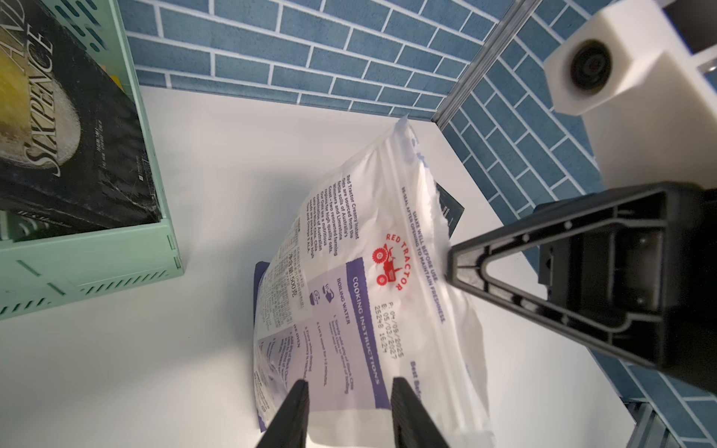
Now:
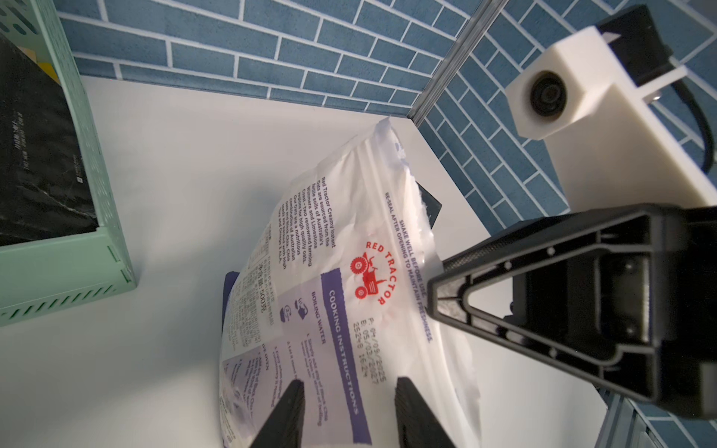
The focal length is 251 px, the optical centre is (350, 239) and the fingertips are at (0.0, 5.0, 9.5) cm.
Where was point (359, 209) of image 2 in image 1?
[381, 204]
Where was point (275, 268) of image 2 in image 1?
[304, 257]
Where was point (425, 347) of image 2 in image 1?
[439, 327]
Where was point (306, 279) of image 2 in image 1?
[332, 267]
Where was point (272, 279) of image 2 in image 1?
[302, 267]
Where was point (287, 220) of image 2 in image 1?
[314, 214]
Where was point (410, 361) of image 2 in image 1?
[425, 340]
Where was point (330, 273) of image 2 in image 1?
[354, 262]
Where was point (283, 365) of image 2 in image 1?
[313, 343]
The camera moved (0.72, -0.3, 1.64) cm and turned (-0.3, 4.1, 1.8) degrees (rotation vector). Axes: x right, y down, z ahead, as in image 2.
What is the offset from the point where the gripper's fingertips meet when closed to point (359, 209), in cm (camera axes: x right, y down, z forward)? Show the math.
In image 1: (381, 204)
Lens distortion: small
Corrected for the turn = (381, 204) rotated by (0.3, -4.1, -1.8) degrees = (362, 202)
Parallax in y = 202 - 209 = -7 px, too small to triangulate
Depth ≈ 11.4 cm
Right of the camera = (x - centre x) · depth / focal length = (359 - 350) · 11.4 / 251 = 0.4 cm
Down from the camera = (y - centre y) · depth / focal length = (209 - 239) · 11.4 / 251 = -1.4 cm
Offset = (right, down, depth) - fingertips = (0.4, -1.4, 11.4) - (0.0, 5.0, 9.5) = (0.4, -6.4, 1.9) cm
Is that point where the fingertips would close? no
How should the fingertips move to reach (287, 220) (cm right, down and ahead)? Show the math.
In image 1: (314, 214)
Lens distortion: small
Corrected for the turn = (314, 214) rotated by (0.3, -4.1, -1.8) degrees = (295, 214)
Parallax in x = 295 - 287 = 8 px, too small to triangulate
Depth ≈ 14.0 cm
Right of the camera = (x - centre x) · depth / focal length = (287 - 350) · 14.0 / 251 = -3.5 cm
Down from the camera = (y - centre y) · depth / focal length = (220 - 239) · 14.0 / 251 = -1.1 cm
Offset = (right, down, depth) - fingertips = (-3.5, -1.1, 14.0) - (0.0, 5.0, 9.5) = (-3.5, -6.1, 4.5) cm
Is that point where the fingertips would close? no
